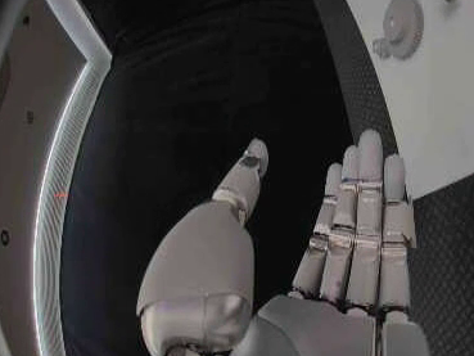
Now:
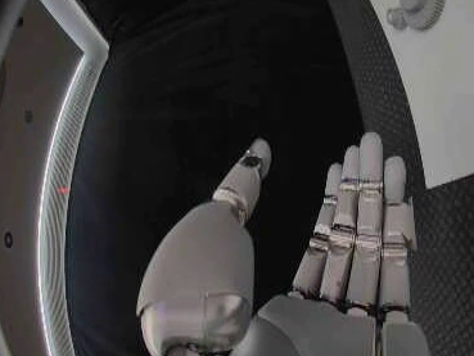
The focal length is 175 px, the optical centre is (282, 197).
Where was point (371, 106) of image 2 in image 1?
[360, 125]
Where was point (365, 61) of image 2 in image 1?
[354, 83]
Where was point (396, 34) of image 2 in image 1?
[380, 61]
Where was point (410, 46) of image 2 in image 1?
[393, 73]
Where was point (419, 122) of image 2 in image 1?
[400, 140]
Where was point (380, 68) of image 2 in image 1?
[368, 91]
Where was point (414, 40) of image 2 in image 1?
[396, 67]
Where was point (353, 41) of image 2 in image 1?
[345, 65]
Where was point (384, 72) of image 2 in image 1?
[371, 95]
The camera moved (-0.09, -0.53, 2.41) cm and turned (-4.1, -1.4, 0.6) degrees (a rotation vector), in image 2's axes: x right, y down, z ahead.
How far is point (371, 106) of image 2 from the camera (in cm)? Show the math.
Match in image 1: (360, 125)
Lens distortion: too large to triangulate
Depth by eye ≈ 24.6 cm
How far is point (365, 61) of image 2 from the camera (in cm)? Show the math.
Match in image 1: (354, 83)
Lens distortion: too large to triangulate
Depth by eye ≈ 23.8 cm
